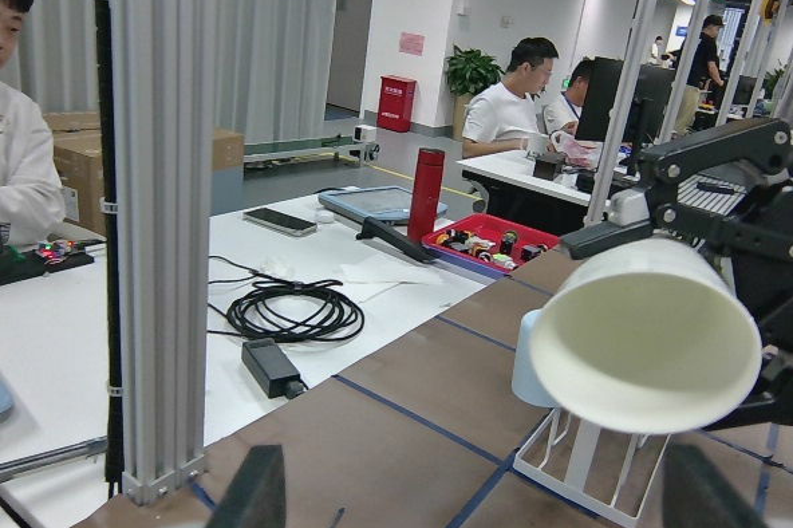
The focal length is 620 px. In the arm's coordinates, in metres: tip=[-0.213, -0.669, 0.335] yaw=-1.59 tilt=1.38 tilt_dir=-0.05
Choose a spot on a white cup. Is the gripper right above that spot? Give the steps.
White cup: pixel (644, 345)
Going straight down, the gripper lands: below the picture
Error right in the picture ≈ 0.081 m
Error up in the picture ≈ 0.106 m
Picture right, in the arm's axes = (cos(yaw), sin(yaw)) = (cos(-1.59), sin(-1.59)) = (-0.019, -1.000)
Picture up, in the arm's axes = (-sin(yaw), cos(yaw)) = (1.000, -0.019)
Move = error right * picture right + error up * picture up = 0.081 * (-0.019, -1.000) + 0.106 * (1.000, -0.019) = (0.104, -0.083) m
New position = tip + move = (-0.213, -0.669) + (0.104, -0.083) = (-0.109, -0.752) m
Distance to move = sqrt(0.104^2 + (-0.083)^2) = 0.133 m
Lined up (within 0.02 m)? 0.133 >= 0.02, so no
